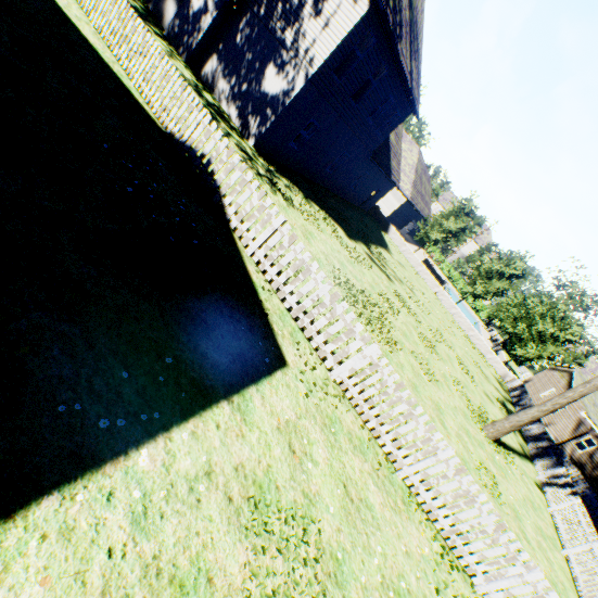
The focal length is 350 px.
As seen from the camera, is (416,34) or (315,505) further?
(416,34)

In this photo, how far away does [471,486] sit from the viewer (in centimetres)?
672

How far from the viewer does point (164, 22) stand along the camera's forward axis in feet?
56.0

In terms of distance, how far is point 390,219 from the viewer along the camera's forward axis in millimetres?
41854

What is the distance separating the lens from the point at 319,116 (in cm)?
1670

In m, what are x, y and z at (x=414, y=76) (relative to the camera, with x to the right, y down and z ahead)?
(6.38, -12.39, 19.88)

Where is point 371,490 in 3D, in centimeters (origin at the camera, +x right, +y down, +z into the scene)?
(132, 350, 631)

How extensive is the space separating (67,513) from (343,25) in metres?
16.5

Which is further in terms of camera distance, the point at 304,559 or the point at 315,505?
the point at 315,505

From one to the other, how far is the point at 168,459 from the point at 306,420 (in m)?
2.85

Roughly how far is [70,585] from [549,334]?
36345 millimetres

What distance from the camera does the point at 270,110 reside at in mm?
15008

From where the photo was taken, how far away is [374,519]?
5.86 metres

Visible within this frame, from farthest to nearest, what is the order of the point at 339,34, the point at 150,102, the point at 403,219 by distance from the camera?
1. the point at 403,219
2. the point at 339,34
3. the point at 150,102

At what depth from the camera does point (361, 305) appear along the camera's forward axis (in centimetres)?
1310

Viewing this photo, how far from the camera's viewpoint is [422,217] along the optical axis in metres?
50.1

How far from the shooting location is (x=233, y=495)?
4.13 m

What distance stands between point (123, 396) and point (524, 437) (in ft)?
81.9

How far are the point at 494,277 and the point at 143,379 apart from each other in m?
34.4

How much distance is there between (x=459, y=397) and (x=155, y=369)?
14736 millimetres

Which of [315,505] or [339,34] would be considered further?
[339,34]

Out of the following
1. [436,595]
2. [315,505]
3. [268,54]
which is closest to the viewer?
[315,505]

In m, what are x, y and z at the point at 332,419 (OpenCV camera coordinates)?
(0.65, 2.37, 6.79)
